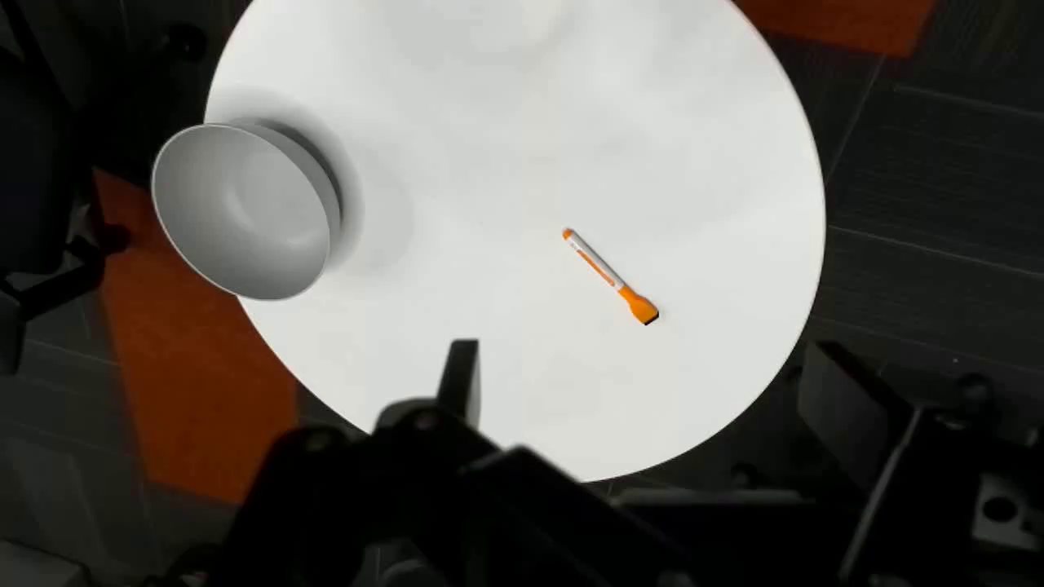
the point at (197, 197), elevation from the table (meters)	0.017
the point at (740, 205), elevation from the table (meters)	0.000
